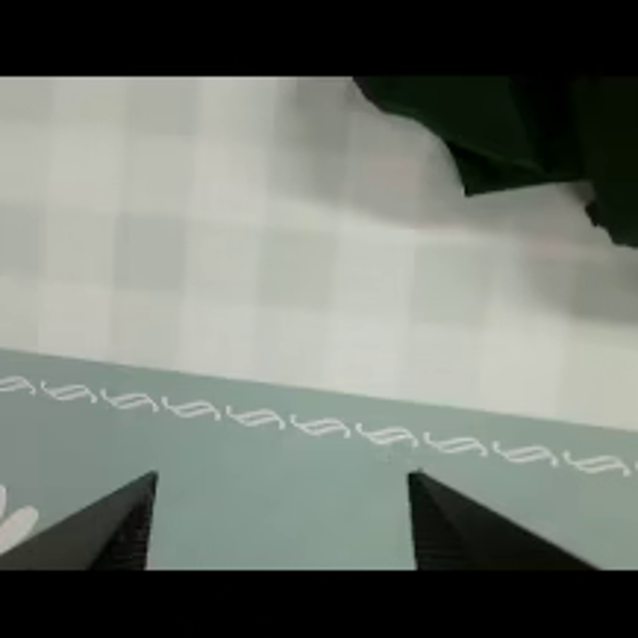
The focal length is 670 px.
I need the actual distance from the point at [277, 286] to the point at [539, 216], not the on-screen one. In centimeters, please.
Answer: 13.7 centimeters.
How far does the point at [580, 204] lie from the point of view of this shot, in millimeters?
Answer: 349 millimeters.
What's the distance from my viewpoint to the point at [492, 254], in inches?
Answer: 13.9 inches.
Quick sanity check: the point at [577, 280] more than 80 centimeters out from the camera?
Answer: No.
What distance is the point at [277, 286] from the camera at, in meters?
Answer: 0.360 meters.
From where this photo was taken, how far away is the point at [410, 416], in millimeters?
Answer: 359 millimeters.
